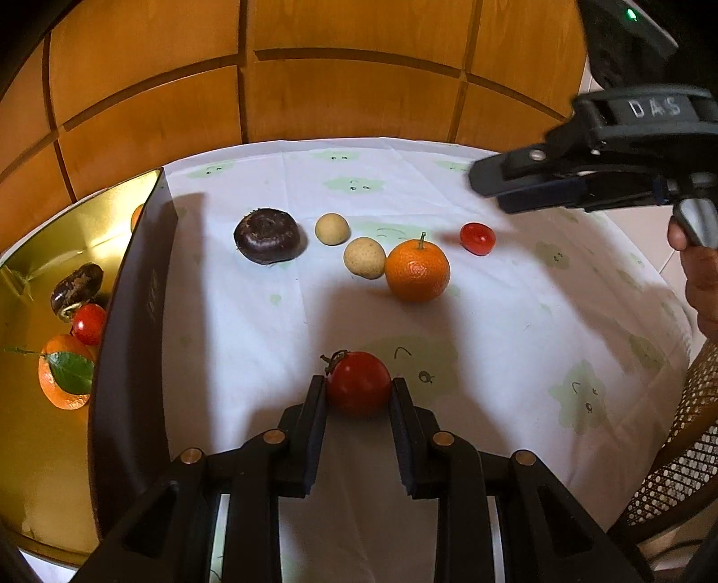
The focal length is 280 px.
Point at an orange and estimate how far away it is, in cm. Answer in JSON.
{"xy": [417, 270], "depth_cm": 15.0}
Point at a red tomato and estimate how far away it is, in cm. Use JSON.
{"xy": [477, 237], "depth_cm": 20.6}
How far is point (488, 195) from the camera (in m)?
0.109
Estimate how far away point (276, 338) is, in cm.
14.3
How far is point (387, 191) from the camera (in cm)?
27.3
